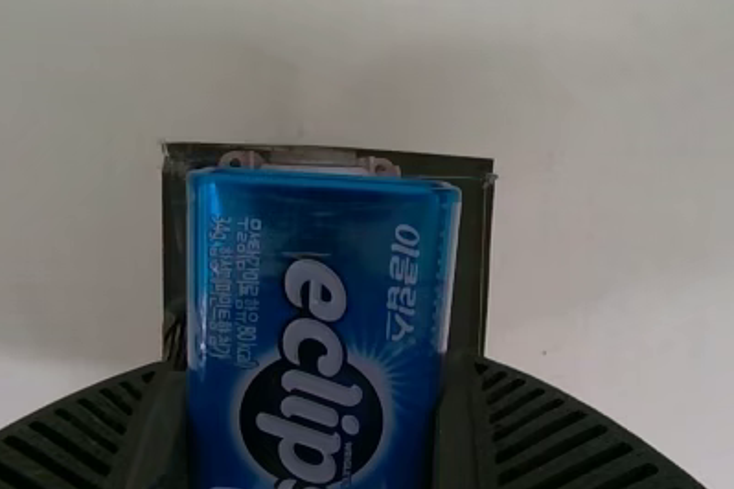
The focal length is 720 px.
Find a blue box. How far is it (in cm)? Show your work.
Position in the image: (319, 272)
Edges: (189, 407), (431, 417)
Size in pixels = √((431 − 189)² + (417 − 407)²) = 242 px
Actual size ≈ 3.7 cm
Depth = focal length × actual size / size in pixels = 720 × 3.7 / 242 = 11.0 cm
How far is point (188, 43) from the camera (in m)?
0.142
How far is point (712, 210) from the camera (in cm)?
16.4
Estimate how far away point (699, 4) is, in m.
0.156
